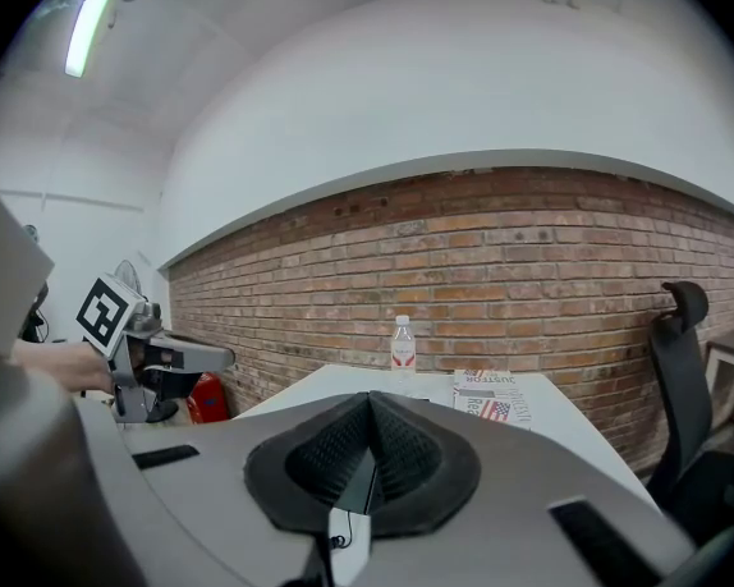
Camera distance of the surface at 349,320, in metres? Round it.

Around 0.75 metres

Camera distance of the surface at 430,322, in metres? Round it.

Around 0.63 metres

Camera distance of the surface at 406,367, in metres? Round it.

Around 0.45 metres

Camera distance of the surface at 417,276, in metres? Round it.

Around 0.65 metres

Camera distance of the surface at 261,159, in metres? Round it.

Around 0.73 metres

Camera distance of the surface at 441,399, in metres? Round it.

Around 0.46 metres

